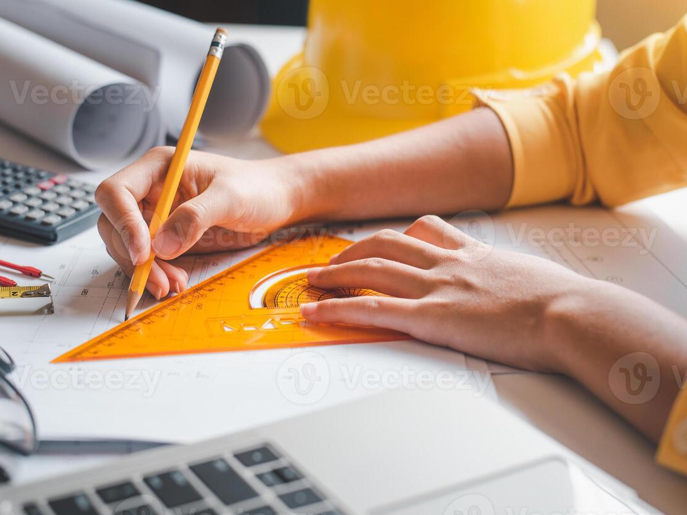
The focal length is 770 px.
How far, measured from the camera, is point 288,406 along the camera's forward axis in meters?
0.47

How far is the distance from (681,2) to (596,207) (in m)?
0.59

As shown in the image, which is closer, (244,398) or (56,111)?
(244,398)

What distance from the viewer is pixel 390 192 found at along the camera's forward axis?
737 millimetres

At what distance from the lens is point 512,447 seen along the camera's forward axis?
412 millimetres

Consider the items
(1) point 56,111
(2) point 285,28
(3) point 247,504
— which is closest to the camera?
(3) point 247,504

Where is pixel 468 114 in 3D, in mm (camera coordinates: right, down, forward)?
(128, -147, 787)

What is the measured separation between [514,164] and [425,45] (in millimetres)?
169

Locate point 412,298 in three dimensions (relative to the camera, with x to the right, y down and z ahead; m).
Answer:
(0.05, 0.03, 0.58)

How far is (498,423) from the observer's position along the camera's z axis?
1.41 ft

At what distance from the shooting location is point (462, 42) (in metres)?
0.82

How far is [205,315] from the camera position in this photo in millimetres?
574

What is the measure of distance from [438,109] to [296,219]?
9.3 inches

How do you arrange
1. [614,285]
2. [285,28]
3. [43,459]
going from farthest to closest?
1. [285,28]
2. [614,285]
3. [43,459]

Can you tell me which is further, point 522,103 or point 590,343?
point 522,103

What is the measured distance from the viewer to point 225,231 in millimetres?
671

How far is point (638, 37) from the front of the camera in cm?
130

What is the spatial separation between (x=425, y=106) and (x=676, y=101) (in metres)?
0.26

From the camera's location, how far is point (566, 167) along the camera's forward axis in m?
0.77

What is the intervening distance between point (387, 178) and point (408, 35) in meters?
0.18

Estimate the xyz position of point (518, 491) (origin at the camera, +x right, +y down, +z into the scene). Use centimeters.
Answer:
(9, 12, 39)

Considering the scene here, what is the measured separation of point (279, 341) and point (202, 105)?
215 millimetres

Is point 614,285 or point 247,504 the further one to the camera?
point 614,285
